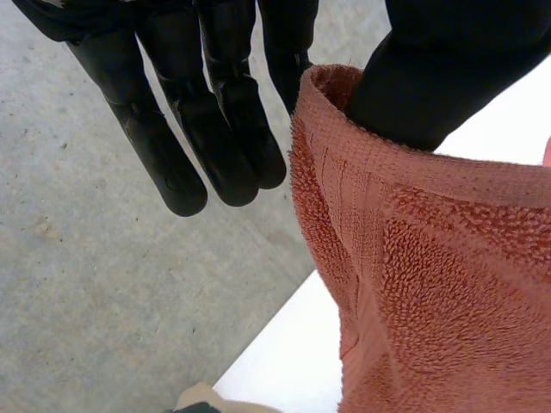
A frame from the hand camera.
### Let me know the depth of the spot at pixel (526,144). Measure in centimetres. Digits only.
49.7

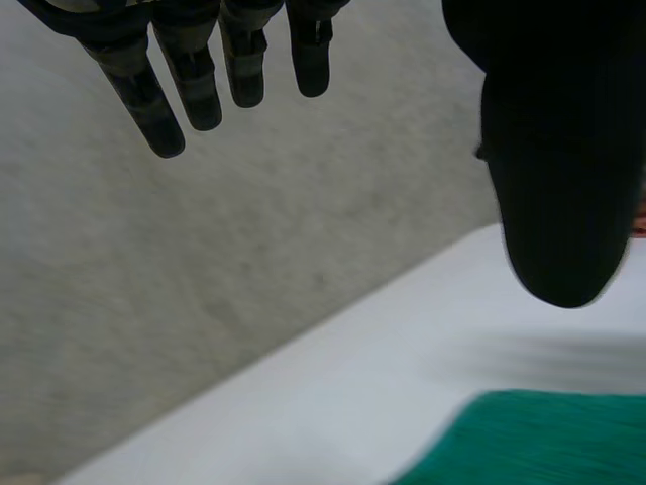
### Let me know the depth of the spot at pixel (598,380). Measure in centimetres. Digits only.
29.2

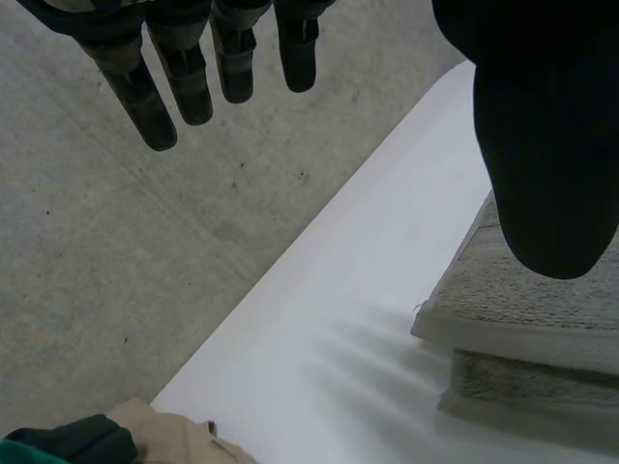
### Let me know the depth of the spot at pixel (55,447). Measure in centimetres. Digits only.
29.3

